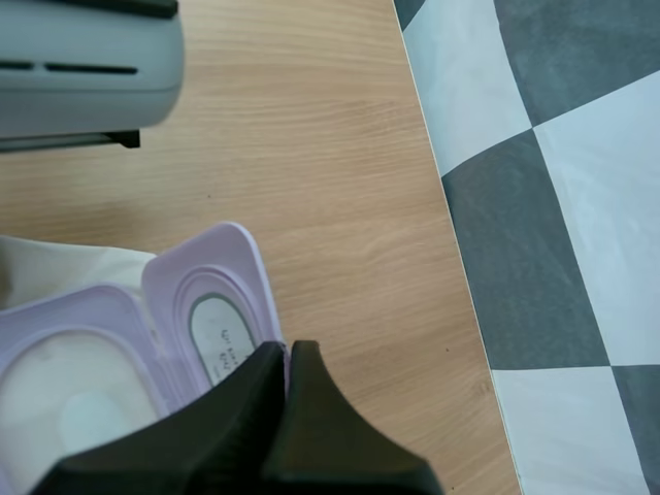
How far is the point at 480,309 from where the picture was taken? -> Roughly 27.3 cm from the viewpoint.
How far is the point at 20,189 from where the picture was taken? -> Roughly 17.8 cm from the viewpoint.
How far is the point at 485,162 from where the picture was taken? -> Roughly 29.2 cm from the viewpoint.
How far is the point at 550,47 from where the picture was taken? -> Roughly 24.1 cm from the viewpoint.
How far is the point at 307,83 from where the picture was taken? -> Roughly 24.6 cm from the viewpoint.
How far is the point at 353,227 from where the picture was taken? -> Roughly 24.2 cm from the viewpoint.
